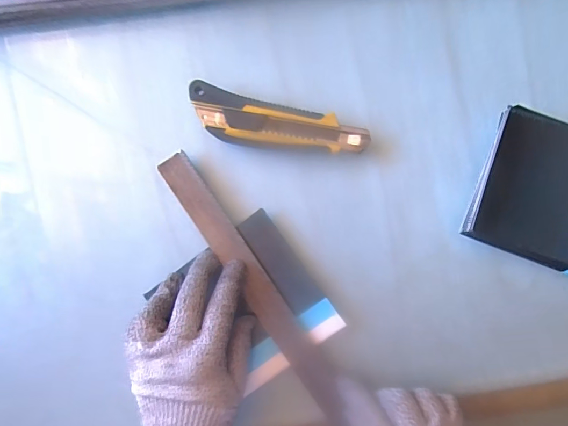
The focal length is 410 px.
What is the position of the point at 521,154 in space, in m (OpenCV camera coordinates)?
(0.186, -0.046, 0.316)

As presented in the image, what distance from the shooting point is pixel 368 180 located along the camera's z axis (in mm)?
353

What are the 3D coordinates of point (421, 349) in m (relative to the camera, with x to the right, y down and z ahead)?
(0.116, 0.116, 0.334)

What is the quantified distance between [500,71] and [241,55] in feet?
0.74

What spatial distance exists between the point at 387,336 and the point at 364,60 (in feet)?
0.78

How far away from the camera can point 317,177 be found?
1.200ft

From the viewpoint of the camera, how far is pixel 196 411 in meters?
0.31

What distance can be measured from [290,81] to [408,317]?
0.23m

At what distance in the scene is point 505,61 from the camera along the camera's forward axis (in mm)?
349

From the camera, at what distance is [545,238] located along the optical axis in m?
0.31

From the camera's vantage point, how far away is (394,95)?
1.166 ft

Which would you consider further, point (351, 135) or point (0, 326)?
point (0, 326)

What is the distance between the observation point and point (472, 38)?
353mm

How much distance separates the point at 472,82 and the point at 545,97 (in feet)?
0.20

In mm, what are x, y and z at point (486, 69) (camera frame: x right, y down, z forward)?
(174, -122, 352)

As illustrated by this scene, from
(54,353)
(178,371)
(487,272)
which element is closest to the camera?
(178,371)

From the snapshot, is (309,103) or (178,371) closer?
(178,371)

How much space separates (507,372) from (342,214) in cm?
19.2

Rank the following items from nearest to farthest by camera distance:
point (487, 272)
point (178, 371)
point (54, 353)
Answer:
point (178, 371), point (487, 272), point (54, 353)

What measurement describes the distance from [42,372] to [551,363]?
1.494ft

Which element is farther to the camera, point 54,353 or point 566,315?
point 54,353

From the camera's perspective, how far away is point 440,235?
0.35 m

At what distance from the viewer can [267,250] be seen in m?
0.36
